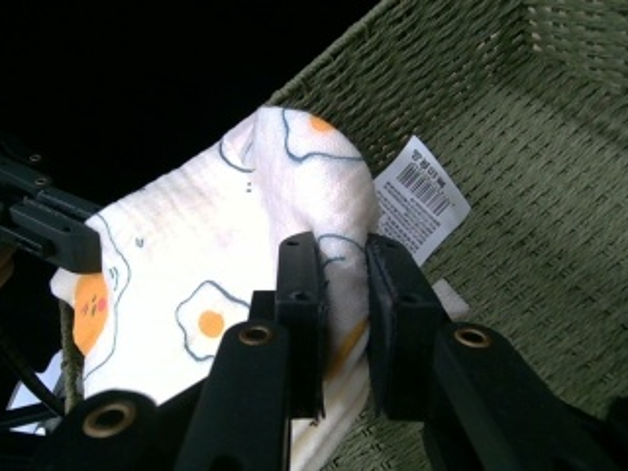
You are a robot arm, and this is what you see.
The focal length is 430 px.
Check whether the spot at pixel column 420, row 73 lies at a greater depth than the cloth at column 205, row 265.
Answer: Yes.
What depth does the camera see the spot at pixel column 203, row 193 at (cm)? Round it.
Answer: 17 centimetres.
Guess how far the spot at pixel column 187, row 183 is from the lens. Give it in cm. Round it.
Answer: 18 centimetres.
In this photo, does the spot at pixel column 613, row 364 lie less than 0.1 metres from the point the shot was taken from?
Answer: No.
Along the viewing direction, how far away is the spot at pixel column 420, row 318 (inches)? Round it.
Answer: 3 inches.
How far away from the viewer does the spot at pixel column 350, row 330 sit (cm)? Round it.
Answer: 9 centimetres.
